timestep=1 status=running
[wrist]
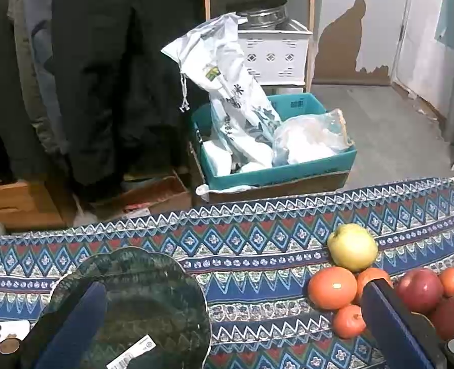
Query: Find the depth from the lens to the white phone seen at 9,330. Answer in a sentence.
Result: The camera sees the white phone seen at 9,330 at a depth of 349 mm.
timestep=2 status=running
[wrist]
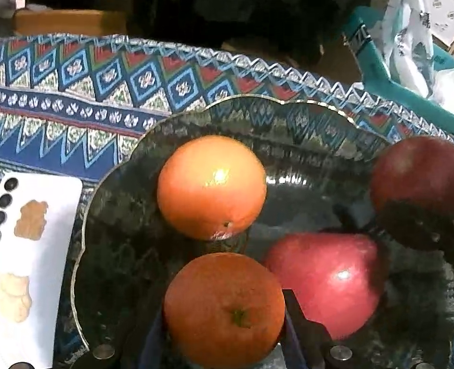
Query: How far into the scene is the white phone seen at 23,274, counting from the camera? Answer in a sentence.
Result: From the viewpoint of this photo, the white phone seen at 23,274 is 154 mm away.
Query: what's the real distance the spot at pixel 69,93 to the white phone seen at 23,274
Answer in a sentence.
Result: The actual distance between the spot at pixel 69,93 and the white phone seen at 23,274 is close to 160 mm.
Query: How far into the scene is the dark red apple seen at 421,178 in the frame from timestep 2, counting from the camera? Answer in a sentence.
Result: The z-distance from the camera to the dark red apple seen at 421,178 in the frame from timestep 2 is 135 mm.
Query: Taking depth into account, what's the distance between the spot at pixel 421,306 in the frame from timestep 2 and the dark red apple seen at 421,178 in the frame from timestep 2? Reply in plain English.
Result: Straight-line distance, the spot at pixel 421,306 in the frame from timestep 2 to the dark red apple seen at 421,178 in the frame from timestep 2: 113 mm.
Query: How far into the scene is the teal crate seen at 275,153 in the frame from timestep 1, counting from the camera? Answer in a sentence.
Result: The teal crate seen at 275,153 in the frame from timestep 1 lies at roughly 698 mm from the camera.
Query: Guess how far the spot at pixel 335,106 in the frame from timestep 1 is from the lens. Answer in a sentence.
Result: The z-distance from the camera to the spot at pixel 335,106 in the frame from timestep 1 is 1567 mm.
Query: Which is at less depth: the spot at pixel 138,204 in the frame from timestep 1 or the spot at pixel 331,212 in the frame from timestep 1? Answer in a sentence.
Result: Out of the spot at pixel 138,204 in the frame from timestep 1 and the spot at pixel 331,212 in the frame from timestep 1, closest to the camera is the spot at pixel 331,212 in the frame from timestep 1.
